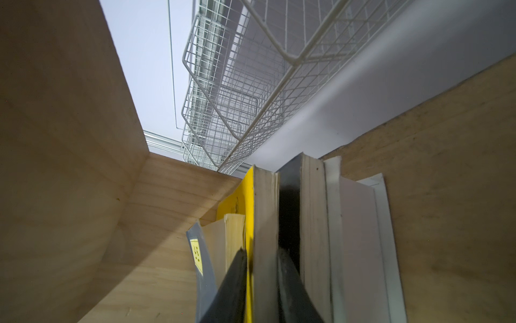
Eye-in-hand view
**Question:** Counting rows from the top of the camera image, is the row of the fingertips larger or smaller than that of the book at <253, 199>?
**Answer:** Larger

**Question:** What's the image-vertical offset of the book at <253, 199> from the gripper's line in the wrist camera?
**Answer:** Up 3.5 cm

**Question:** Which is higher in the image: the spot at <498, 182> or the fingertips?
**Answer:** The spot at <498, 182>

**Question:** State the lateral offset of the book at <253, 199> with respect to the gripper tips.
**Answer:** Left 0.2 cm

